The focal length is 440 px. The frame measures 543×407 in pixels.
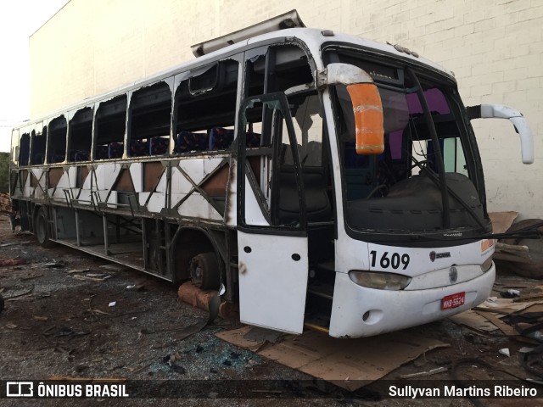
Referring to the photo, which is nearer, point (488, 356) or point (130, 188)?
point (488, 356)

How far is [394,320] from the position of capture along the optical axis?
3465 millimetres

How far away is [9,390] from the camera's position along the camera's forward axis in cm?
357

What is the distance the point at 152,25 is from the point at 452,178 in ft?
55.7

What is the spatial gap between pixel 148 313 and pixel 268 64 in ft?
11.0

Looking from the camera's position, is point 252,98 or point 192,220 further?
point 192,220

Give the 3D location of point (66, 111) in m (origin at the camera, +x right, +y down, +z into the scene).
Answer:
(-4.10, -1.84, 8.80)

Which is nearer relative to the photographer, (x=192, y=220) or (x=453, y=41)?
(x=192, y=220)

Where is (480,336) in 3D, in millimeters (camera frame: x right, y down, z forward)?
(2186, 1388, 4602)

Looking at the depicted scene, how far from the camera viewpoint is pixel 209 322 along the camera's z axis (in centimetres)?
486

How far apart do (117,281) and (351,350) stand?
4478mm

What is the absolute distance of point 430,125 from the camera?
3889 mm

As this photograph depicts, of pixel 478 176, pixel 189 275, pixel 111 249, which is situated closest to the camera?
pixel 478 176

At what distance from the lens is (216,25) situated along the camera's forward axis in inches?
572

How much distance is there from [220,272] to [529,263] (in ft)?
17.1

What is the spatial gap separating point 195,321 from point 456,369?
9.10ft

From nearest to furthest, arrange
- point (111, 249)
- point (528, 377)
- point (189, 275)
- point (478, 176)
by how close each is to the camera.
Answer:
point (528, 377), point (478, 176), point (189, 275), point (111, 249)

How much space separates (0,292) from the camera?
621cm

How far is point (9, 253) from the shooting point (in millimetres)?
9961

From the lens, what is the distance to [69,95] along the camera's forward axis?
85.1ft

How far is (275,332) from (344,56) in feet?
9.05

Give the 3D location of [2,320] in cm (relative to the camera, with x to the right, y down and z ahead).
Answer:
(-325, 141, 532)

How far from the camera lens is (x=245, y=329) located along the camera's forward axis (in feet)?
15.5
